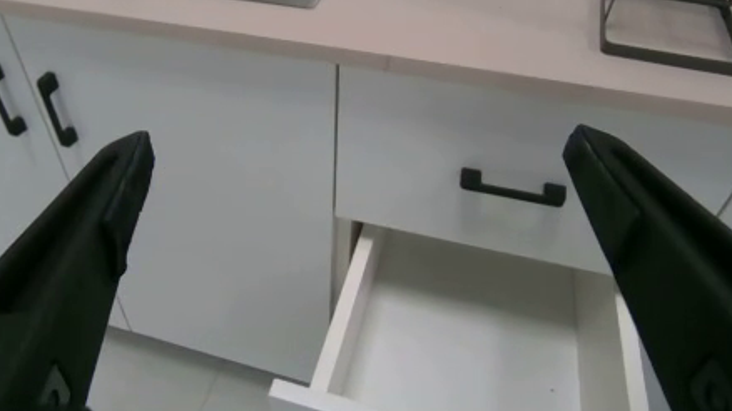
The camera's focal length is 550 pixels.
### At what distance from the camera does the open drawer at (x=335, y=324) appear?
The open drawer at (x=335, y=324) lies at roughly 61.1 cm from the camera.

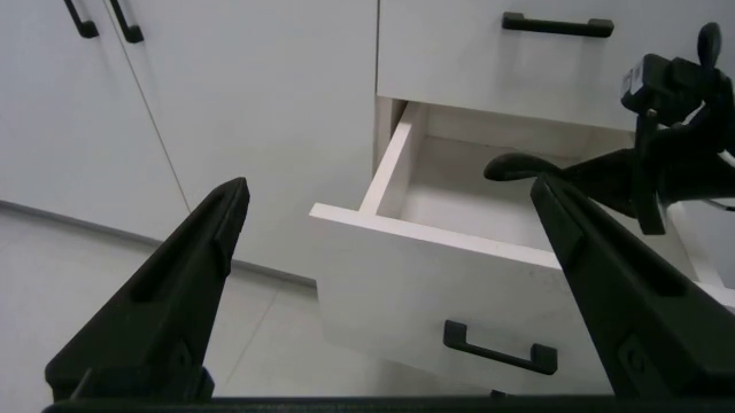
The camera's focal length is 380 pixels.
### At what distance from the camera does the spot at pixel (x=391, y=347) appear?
The spot at pixel (x=391, y=347) lies at roughly 42.8 cm from the camera.

